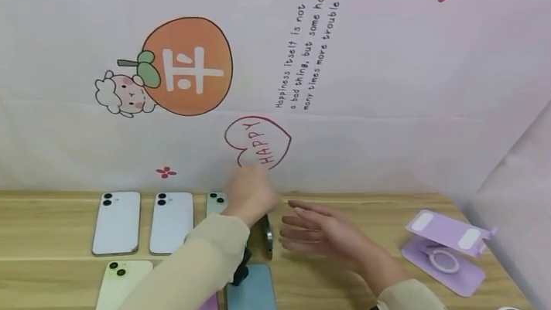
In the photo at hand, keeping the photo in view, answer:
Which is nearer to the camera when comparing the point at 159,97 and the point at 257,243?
the point at 159,97

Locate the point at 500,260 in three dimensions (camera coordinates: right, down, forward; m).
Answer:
(0.386, 0.204, 0.680)

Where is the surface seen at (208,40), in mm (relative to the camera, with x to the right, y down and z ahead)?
(-86, -163, 472)

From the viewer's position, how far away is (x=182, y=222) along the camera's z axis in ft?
2.03

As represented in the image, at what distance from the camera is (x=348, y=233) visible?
1.621 ft

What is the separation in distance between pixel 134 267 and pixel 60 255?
11.9cm

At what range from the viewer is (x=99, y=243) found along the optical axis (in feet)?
1.81

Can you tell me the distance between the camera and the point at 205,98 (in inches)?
21.07

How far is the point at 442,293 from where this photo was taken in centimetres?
60.6

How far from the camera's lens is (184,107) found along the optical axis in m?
0.54

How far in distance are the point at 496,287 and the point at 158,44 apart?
2.153 ft

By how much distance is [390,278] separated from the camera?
467 mm

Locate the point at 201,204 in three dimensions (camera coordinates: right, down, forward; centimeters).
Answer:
(-13.6, 10.1, 66.6)

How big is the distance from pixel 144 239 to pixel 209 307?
6.55 inches

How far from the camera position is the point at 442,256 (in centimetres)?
65.4

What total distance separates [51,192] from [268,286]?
42.2 centimetres

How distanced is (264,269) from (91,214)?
1.017 ft

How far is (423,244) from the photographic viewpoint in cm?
65.7

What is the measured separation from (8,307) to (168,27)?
0.46 m
